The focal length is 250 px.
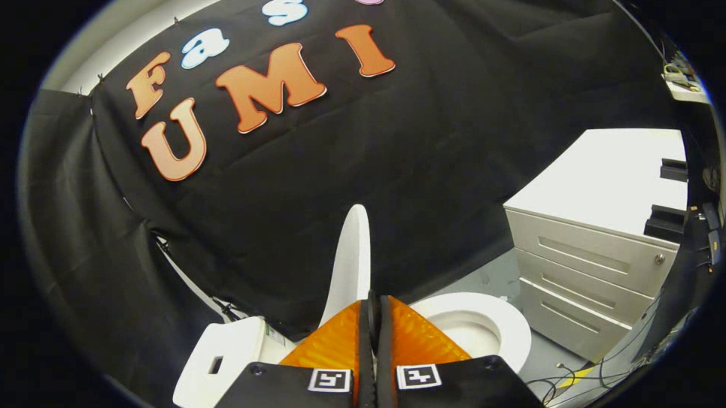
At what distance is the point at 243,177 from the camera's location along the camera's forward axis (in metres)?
0.918

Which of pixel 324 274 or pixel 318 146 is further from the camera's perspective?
pixel 324 274

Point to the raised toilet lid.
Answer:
[351,261]

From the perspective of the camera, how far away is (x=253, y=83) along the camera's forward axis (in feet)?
2.654

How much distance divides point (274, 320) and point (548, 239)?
1445 millimetres

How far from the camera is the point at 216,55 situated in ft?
2.434

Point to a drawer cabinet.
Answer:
[587, 282]

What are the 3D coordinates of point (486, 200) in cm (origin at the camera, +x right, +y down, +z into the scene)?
(61.2, -2.1, 111.8)

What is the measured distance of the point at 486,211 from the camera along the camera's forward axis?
1.138m

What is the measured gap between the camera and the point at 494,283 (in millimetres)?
1063

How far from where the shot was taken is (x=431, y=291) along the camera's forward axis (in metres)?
1.211

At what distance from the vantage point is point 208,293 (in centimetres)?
107.9

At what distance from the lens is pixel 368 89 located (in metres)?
0.904

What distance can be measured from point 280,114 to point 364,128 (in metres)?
0.344

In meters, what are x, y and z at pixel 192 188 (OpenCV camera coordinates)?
(-0.749, -0.074, 0.893)

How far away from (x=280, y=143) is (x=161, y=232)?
818mm

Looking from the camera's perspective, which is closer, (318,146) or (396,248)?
(318,146)

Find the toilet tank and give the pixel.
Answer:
(214, 366)

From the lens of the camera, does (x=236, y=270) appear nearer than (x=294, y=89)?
No

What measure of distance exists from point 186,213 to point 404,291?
1.175m
